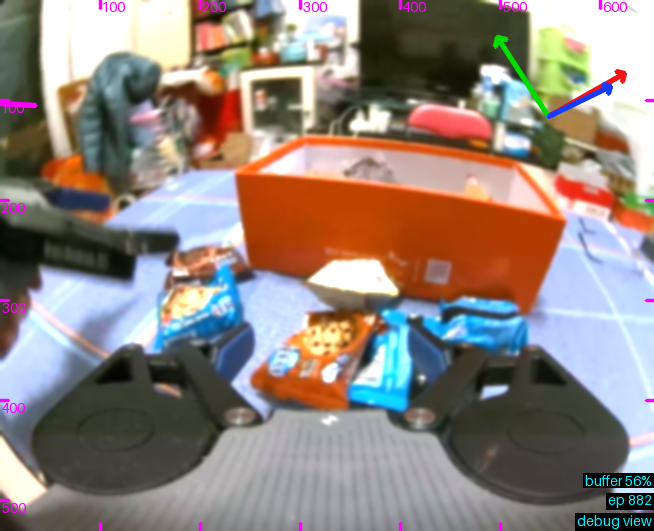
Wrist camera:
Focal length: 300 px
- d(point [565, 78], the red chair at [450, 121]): 45 in
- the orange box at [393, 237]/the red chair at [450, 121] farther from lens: The red chair
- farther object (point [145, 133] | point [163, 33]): Point [163, 33]
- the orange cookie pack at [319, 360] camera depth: 7 in
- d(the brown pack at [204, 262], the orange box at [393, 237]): 7 in
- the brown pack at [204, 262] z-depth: 11 in
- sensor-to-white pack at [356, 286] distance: 8 in
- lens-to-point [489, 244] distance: 9 in
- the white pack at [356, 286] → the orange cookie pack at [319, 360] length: 2 in
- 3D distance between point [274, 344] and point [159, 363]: 6 in
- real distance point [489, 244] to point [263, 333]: 8 in
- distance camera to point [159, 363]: 3 in
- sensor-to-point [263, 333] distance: 9 in
